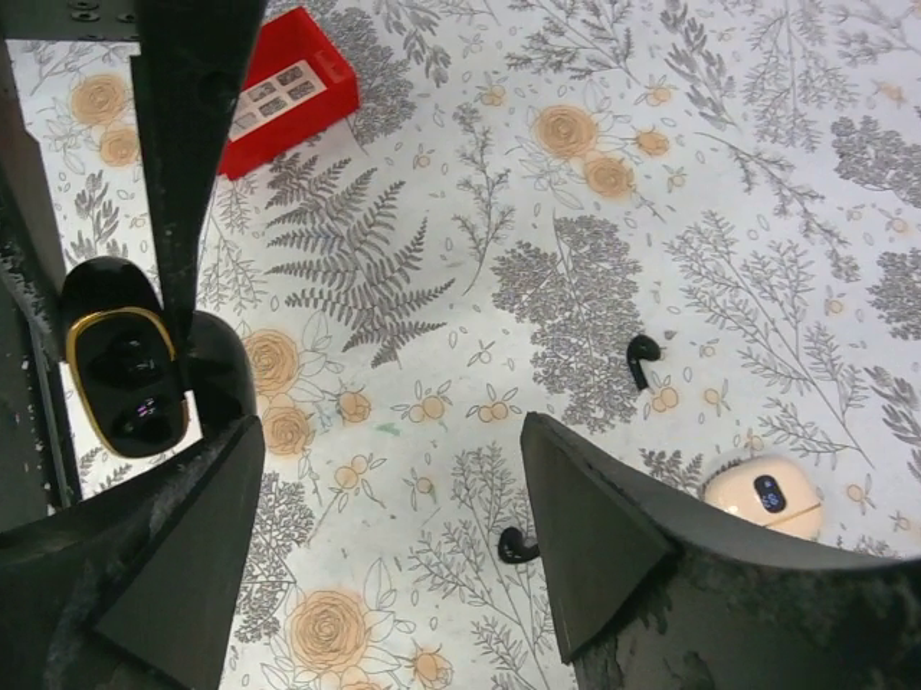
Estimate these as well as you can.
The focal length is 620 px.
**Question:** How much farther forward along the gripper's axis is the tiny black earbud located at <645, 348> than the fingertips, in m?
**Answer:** Roughly 0.141 m

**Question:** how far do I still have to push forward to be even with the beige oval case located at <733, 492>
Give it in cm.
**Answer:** Roughly 6.5 cm

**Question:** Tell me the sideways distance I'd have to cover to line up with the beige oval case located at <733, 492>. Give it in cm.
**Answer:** Right: 17.3 cm

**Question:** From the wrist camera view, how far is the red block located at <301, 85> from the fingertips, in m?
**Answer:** Roughly 0.325 m

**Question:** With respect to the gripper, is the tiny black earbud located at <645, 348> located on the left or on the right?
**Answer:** Right

